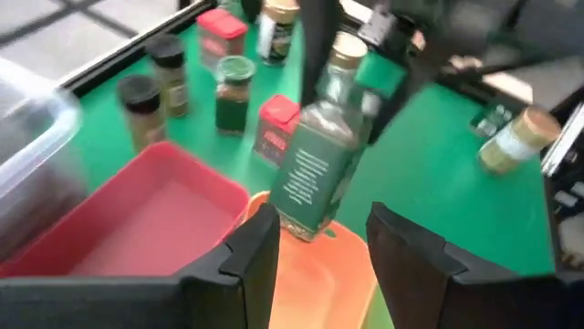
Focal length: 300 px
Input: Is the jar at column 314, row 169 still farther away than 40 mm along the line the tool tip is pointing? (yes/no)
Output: Yes
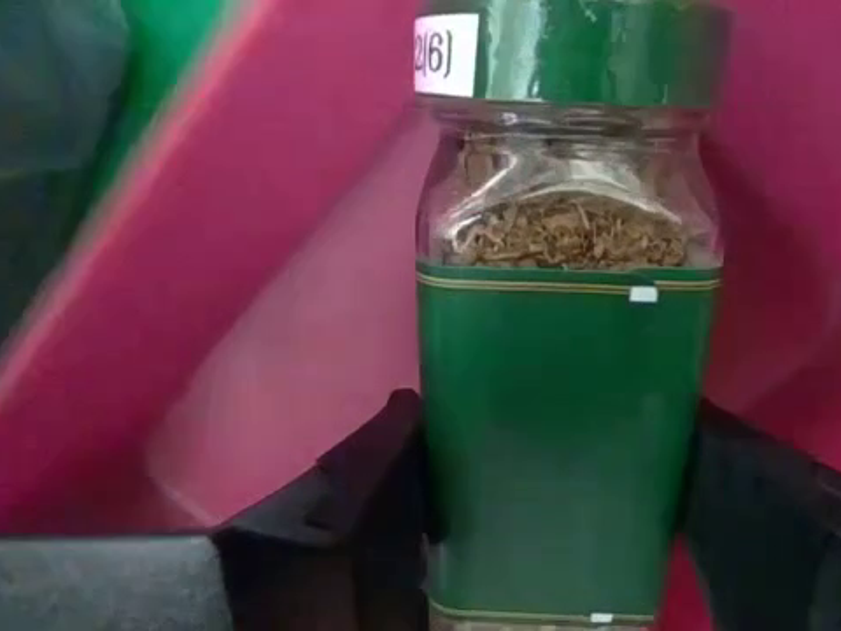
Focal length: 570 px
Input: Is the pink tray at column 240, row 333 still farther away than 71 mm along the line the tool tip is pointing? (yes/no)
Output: No
